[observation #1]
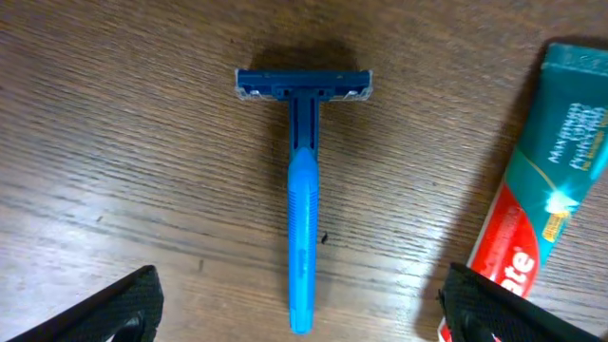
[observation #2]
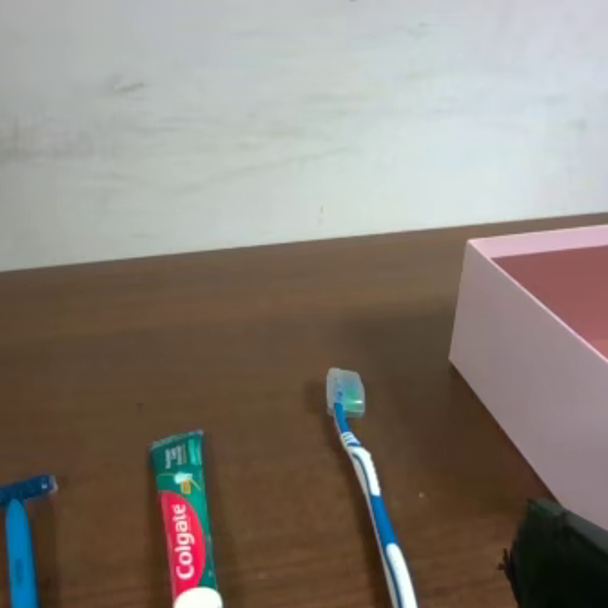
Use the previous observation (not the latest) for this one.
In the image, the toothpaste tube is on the right.
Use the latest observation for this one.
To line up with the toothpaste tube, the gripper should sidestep left.
